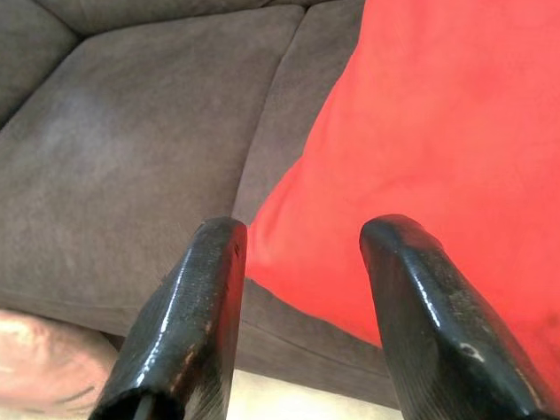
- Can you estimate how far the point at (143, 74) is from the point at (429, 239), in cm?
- 55.7cm
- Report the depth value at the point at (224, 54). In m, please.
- 0.518m
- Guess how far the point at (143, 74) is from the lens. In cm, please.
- 53.7cm
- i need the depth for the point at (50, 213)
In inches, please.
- 17.7in
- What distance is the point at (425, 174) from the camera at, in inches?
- 8.0in
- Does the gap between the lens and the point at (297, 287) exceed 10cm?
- yes
